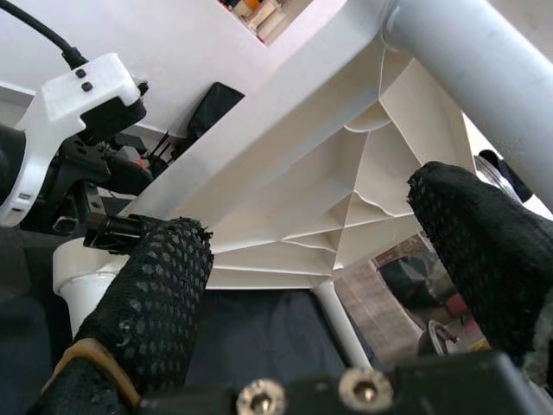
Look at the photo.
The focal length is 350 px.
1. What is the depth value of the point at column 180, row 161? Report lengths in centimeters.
~22.1 cm
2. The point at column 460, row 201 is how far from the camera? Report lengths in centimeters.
~7.8 cm
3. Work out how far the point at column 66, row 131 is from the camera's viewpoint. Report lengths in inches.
~7.2 in
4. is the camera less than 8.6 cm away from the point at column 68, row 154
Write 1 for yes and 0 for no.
0
